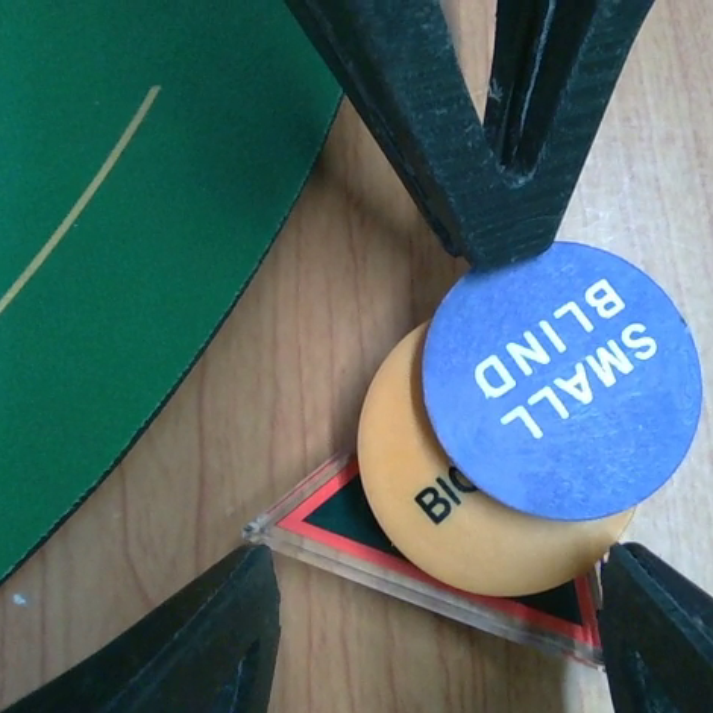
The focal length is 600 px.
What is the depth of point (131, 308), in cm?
11.1
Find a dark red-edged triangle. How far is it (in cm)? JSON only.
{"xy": [334, 516], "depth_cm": 10.4}
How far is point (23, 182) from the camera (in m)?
0.11
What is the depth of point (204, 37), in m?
0.12
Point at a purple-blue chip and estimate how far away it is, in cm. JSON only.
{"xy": [563, 387], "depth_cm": 9.7}
